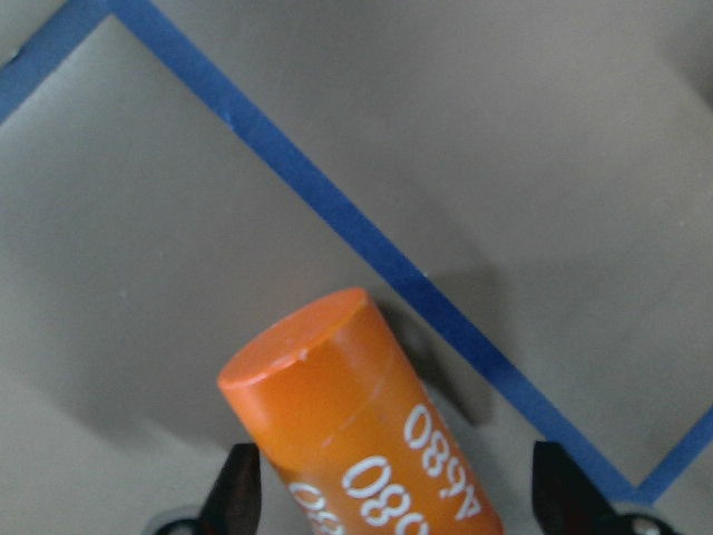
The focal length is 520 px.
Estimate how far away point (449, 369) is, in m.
0.170
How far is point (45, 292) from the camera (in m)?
0.149
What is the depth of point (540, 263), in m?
0.170
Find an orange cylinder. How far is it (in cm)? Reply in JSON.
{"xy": [357, 445], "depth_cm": 12.1}
